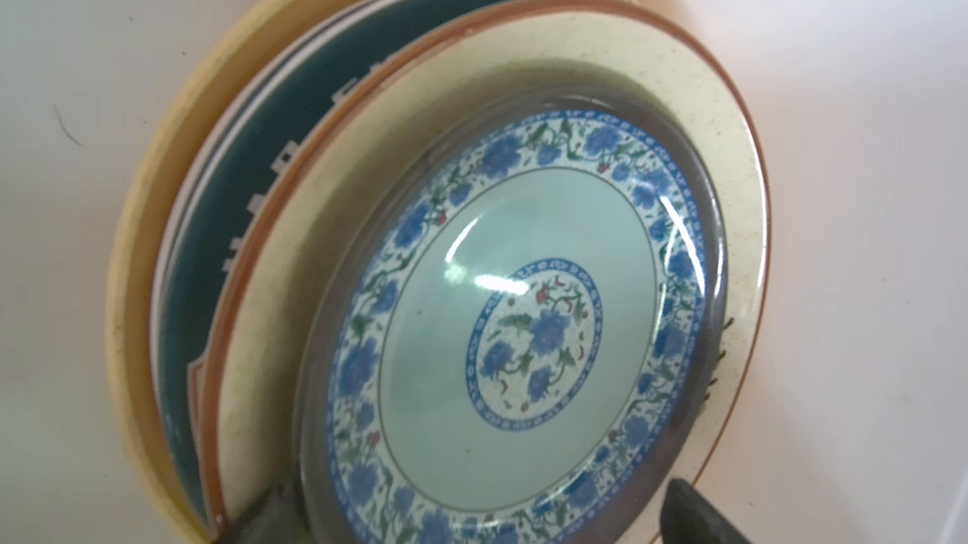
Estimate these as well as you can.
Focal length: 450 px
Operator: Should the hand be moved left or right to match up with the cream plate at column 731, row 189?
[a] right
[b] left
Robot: a
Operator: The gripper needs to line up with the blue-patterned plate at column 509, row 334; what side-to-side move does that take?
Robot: 0.010m to the right
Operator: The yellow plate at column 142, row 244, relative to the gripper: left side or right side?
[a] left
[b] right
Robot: a
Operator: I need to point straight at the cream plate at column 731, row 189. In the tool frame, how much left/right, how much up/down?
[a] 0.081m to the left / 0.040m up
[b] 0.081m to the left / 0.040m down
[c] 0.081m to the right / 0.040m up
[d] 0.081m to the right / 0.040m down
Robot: c
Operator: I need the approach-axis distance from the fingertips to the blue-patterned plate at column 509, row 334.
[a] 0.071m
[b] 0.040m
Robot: b
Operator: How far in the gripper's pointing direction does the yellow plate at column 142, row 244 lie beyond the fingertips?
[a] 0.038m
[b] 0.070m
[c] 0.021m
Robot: c
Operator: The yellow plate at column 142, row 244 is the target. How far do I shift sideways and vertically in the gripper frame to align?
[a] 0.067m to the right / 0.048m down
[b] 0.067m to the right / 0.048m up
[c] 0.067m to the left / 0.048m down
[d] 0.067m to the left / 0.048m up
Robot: d
